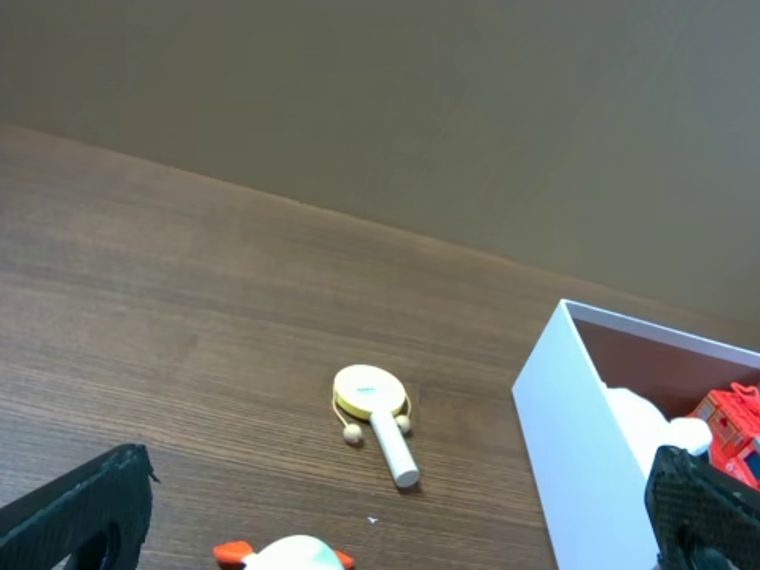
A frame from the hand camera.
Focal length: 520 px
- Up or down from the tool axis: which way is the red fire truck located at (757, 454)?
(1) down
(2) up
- 1
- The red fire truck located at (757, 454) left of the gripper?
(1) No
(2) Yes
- 1
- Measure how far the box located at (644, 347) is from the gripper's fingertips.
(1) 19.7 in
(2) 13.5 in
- 2
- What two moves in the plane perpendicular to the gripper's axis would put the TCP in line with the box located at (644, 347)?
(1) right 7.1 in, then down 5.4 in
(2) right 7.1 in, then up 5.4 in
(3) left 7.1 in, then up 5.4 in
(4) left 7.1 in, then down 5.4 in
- 1
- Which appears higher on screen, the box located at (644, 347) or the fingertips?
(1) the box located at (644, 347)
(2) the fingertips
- 1
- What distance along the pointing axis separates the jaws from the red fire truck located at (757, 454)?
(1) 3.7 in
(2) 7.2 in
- 2
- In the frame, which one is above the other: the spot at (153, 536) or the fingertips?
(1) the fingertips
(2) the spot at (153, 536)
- 1
